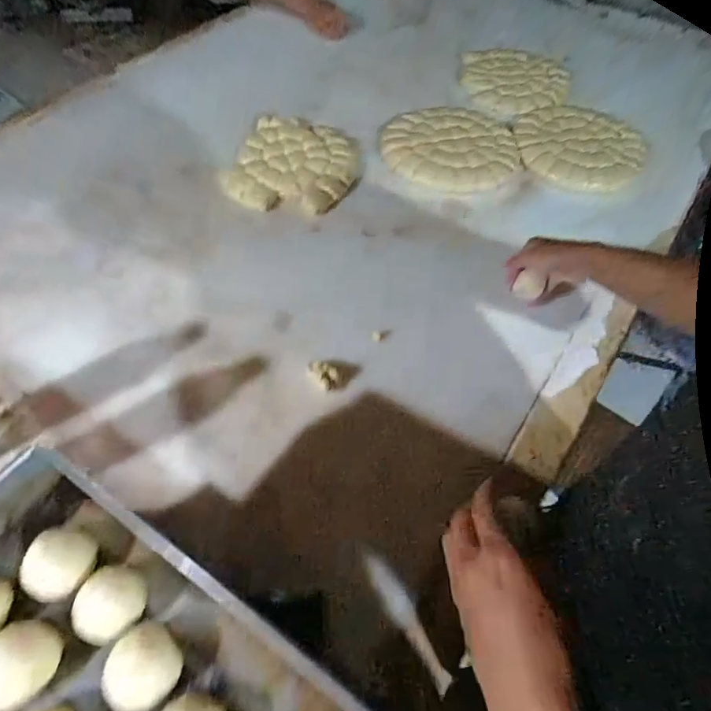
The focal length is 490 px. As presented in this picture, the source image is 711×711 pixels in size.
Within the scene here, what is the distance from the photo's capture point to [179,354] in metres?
0.674

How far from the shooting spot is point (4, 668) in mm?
341

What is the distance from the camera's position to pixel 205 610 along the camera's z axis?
1.234ft

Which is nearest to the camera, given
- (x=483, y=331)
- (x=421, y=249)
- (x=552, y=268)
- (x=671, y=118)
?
(x=552, y=268)

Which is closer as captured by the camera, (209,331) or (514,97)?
(209,331)

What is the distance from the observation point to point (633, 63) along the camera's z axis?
1.034 meters

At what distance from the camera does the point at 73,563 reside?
381mm

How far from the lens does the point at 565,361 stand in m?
0.727

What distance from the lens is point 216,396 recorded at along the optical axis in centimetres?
69.7

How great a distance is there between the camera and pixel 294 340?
0.707 metres

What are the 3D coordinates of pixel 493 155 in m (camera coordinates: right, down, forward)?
(0.269, -0.391, 0.953)

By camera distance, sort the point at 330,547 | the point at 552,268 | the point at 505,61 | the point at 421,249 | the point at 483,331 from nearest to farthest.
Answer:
the point at 330,547, the point at 552,268, the point at 483,331, the point at 421,249, the point at 505,61

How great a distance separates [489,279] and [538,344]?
5.51 inches

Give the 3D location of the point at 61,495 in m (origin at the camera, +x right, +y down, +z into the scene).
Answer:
(-0.248, 0.118, 0.410)

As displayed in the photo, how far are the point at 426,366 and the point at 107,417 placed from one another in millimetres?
448

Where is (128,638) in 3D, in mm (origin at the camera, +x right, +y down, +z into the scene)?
(-162, 202, 348)

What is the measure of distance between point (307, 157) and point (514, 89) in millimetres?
502

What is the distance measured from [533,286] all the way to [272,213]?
0.469 m

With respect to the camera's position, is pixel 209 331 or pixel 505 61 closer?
pixel 209 331

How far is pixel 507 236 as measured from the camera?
34.29 inches

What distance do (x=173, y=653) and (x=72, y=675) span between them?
73 mm

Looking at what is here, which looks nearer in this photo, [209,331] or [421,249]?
[209,331]

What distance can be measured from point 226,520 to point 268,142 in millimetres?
698
